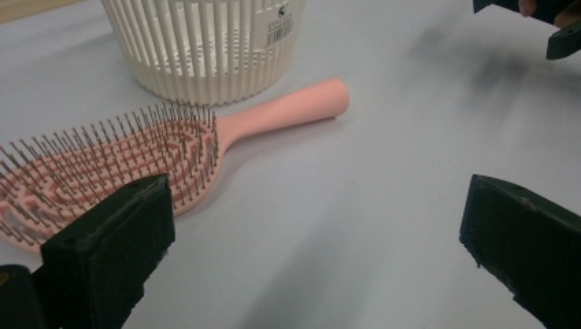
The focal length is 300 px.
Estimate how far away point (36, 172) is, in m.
0.169
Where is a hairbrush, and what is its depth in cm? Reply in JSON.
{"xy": [137, 165], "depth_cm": 18.3}
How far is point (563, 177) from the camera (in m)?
0.247
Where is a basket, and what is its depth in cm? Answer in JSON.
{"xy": [206, 47], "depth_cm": 18.9}
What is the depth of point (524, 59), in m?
0.361
